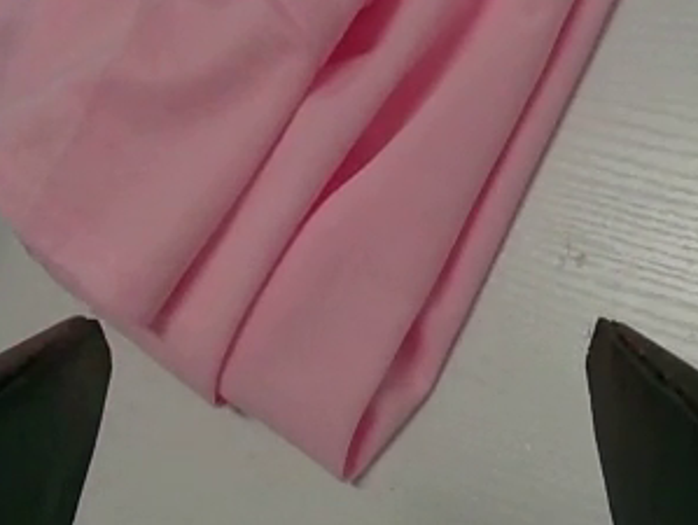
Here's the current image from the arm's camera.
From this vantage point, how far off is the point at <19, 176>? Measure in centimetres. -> 33.6cm, roughly.
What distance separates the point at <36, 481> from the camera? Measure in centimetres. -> Maybe 12.0cm.
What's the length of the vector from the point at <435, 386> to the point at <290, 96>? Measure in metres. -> That's roughly 0.107m.
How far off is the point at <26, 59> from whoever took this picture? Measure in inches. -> The camera is 16.3in from the point at <26, 59>.
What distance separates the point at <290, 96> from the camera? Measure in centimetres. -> Estimated at 30.5cm.
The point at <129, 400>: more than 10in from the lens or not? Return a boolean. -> true
